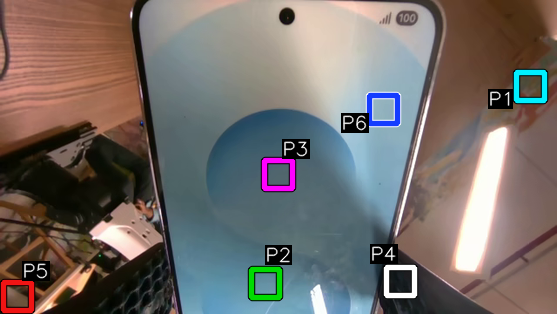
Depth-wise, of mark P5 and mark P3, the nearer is mark P3.
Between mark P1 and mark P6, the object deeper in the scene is mark P1.
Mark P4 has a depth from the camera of 7.9 cm.
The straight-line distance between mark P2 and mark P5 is 263.9 cm.
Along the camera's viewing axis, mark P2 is 9.2 cm out.
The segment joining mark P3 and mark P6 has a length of 3.2 cm.
